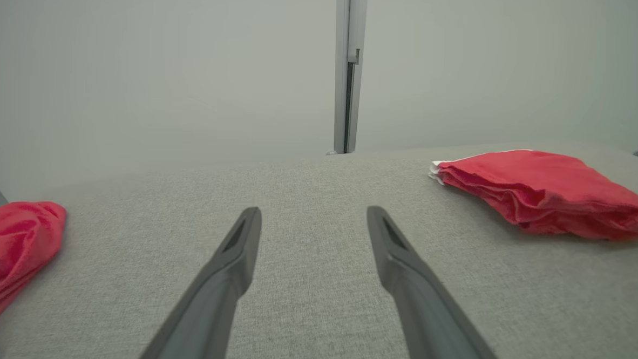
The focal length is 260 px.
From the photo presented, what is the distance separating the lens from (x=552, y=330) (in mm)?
166

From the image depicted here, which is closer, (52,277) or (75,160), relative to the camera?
(52,277)

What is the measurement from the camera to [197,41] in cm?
60.3

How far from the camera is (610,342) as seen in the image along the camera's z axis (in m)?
0.157

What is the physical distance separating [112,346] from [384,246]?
7.82 inches

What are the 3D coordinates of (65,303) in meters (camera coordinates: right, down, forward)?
(-0.198, 0.096, 0.192)

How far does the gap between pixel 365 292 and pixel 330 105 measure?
592 millimetres

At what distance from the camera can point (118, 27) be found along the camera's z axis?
56.7cm

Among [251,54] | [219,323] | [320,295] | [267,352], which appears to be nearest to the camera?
[219,323]

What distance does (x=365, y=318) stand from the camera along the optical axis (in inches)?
7.02

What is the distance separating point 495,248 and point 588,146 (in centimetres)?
45.5

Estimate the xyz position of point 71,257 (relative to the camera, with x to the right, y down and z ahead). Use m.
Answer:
(-0.232, 0.073, 0.236)

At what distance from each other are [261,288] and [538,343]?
0.196 meters

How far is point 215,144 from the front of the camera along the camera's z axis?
72.0 cm

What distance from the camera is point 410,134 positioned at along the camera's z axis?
76.6cm

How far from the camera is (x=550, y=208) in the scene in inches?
8.22

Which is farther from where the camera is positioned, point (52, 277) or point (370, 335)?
point (52, 277)

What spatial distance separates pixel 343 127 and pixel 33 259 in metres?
0.662

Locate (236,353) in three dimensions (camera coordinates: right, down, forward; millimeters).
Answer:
(-52, 110, 160)

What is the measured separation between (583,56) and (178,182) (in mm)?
1047

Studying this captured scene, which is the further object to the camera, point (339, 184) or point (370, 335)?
point (339, 184)

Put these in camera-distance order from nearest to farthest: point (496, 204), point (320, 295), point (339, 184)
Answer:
1. point (320, 295)
2. point (496, 204)
3. point (339, 184)

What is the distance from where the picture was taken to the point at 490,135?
796 millimetres
